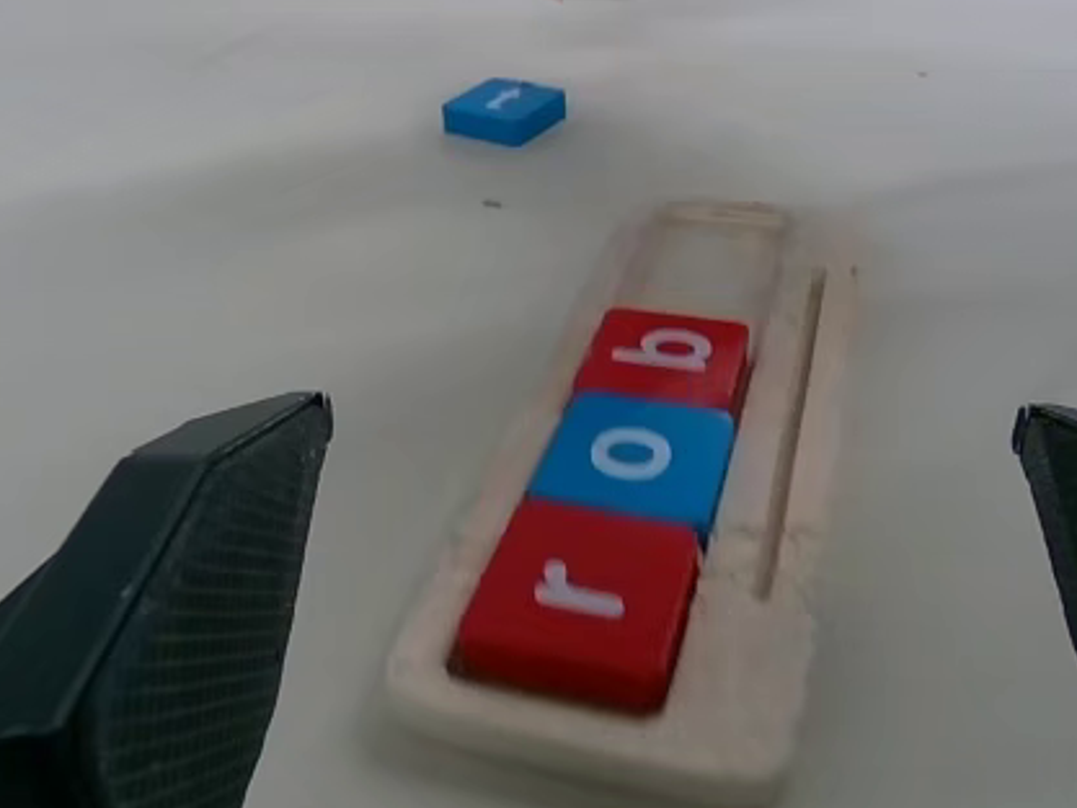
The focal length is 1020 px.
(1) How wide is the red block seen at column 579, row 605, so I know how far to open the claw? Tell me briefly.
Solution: Somewhere near 3.2 cm.
